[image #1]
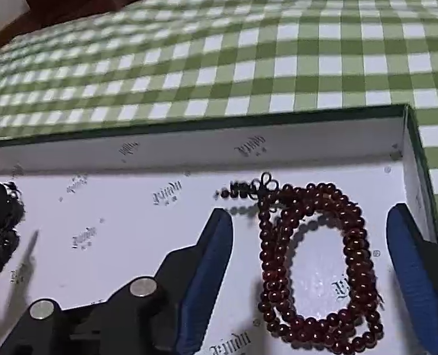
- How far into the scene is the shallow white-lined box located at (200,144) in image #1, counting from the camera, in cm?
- Around 18.7 cm.
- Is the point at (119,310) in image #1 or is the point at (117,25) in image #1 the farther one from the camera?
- That would be the point at (117,25) in image #1.
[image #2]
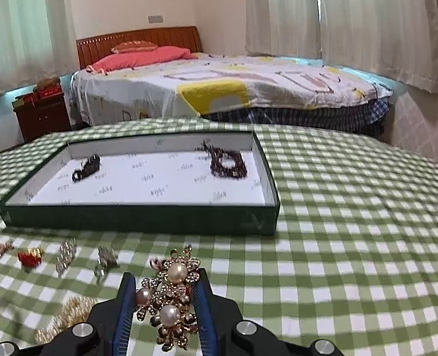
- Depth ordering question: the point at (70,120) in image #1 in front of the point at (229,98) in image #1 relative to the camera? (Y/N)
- N
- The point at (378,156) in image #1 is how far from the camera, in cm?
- That's 16.3 cm.
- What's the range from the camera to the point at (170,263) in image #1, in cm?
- I'd estimate 9.6 cm.
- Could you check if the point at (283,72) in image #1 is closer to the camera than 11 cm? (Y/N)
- N
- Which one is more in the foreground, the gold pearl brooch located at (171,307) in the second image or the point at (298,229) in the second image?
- That's the gold pearl brooch located at (171,307) in the second image.
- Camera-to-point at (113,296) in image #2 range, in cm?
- That's 17.9 cm.
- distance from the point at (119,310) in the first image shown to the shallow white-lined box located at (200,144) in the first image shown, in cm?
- Somewhere around 12.0 cm.
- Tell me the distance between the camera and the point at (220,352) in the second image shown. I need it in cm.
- It's roughly 6.4 cm from the lens.
